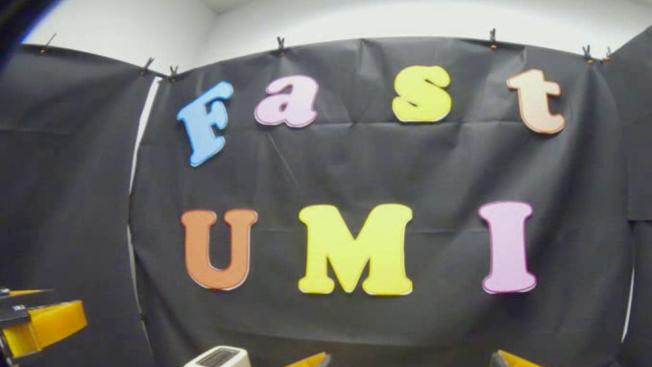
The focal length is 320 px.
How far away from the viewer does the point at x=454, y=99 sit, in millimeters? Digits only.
966

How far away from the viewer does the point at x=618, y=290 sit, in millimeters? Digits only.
568

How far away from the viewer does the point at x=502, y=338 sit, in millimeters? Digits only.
689

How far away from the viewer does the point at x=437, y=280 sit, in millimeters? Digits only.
810

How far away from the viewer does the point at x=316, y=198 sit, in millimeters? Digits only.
997

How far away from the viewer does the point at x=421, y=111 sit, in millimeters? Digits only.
994

